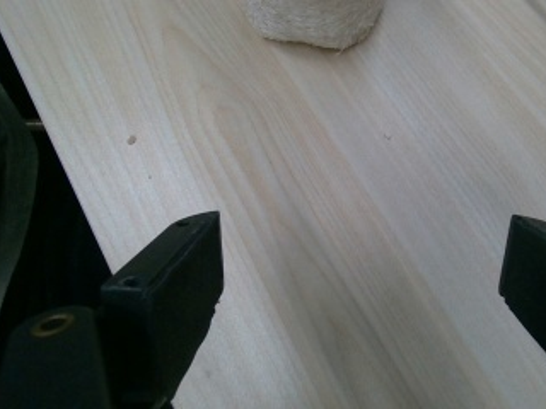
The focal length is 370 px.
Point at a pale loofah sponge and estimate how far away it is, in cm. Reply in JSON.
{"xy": [325, 23], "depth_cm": 15.2}
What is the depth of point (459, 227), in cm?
15.0
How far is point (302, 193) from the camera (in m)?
0.154
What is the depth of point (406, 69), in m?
0.166
